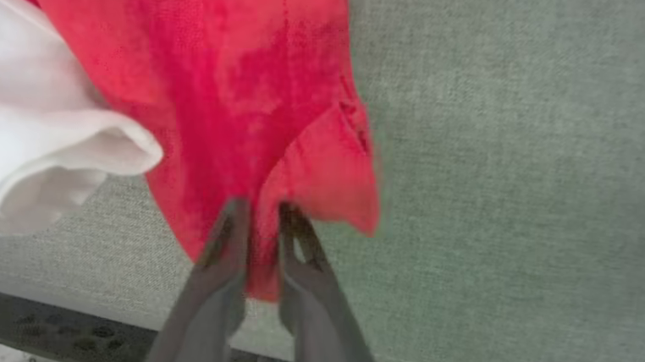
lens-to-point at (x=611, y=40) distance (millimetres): 131
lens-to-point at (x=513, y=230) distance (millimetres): 149
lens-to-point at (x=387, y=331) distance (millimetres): 161
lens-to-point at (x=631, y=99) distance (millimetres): 136
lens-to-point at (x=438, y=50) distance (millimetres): 132
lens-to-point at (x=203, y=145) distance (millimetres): 119
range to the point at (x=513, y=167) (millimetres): 143
